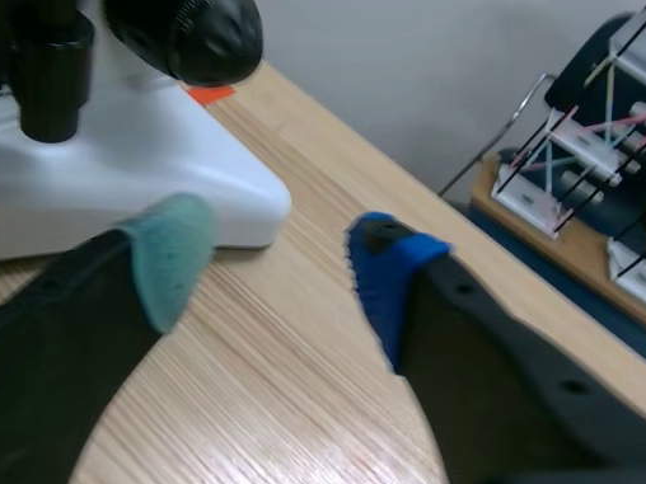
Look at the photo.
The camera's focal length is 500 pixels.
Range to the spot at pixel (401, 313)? ~9.0 centimeters
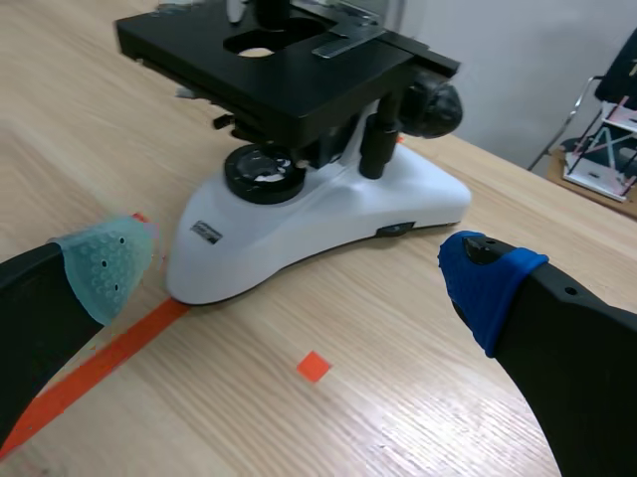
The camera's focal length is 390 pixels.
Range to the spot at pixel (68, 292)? ~8.7 centimeters
